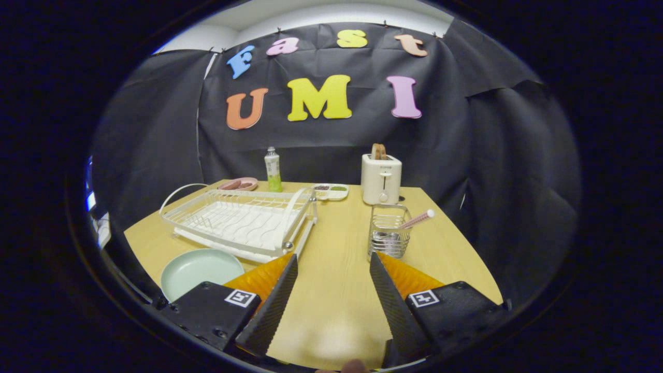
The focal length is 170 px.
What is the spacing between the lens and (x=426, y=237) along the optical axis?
349mm

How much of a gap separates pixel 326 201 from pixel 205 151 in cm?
97.6

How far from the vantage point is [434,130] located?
724 millimetres

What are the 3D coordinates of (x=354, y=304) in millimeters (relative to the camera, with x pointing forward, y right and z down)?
(183, 26, 186)

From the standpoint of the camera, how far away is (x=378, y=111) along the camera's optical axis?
2.404ft

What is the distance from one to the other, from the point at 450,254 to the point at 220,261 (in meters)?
0.465

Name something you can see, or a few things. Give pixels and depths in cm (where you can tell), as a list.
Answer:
- toaster (382,178): 50.2 cm
- plate (202,271)
- dish rack (238,220): 39.1 cm
- basket (390,231): 26.0 cm
- spoon (416,220)

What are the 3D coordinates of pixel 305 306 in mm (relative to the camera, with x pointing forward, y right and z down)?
(178, -44, 187)

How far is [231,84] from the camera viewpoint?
0.698 m

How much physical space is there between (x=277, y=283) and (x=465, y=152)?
3.365 ft

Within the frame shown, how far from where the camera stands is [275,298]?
7.4 cm

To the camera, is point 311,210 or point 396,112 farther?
point 396,112

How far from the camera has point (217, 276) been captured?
190 mm

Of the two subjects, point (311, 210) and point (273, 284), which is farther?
point (311, 210)

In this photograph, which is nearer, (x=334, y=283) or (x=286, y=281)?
(x=286, y=281)

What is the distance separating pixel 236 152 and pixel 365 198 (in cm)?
82.8

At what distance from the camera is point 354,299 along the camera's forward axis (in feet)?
0.637

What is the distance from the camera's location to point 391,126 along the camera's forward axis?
0.753 metres
